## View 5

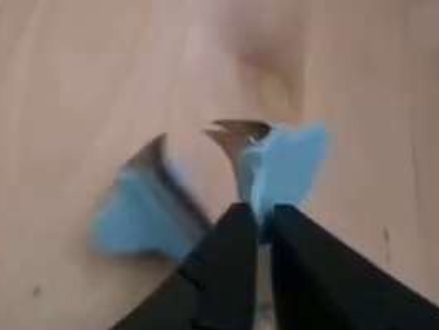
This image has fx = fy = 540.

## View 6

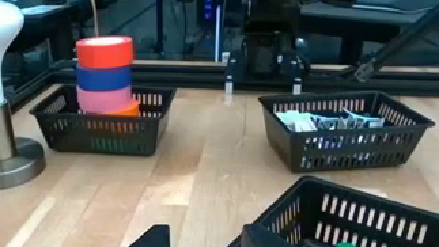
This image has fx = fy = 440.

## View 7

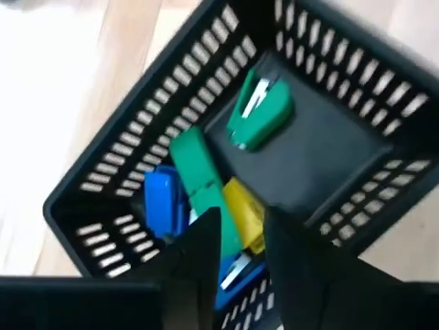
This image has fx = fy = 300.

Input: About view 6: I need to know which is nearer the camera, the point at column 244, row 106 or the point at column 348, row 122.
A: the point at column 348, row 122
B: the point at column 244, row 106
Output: A
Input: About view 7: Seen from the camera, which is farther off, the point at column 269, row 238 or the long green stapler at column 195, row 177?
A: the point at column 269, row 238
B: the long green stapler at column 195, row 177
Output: B
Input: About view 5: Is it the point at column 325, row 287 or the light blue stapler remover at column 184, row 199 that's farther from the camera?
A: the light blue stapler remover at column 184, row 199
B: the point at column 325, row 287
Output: A
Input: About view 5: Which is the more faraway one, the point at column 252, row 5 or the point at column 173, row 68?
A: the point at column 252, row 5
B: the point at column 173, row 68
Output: A
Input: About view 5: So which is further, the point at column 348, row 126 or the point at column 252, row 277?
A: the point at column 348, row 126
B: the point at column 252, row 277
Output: A
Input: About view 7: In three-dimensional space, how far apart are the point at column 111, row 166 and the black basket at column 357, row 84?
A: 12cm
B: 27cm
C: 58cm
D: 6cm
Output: A
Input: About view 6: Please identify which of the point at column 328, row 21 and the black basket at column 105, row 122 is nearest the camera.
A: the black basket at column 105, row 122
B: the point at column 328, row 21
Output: A
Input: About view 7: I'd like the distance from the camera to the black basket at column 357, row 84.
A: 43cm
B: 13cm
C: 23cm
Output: B
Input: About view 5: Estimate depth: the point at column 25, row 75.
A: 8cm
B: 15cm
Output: B
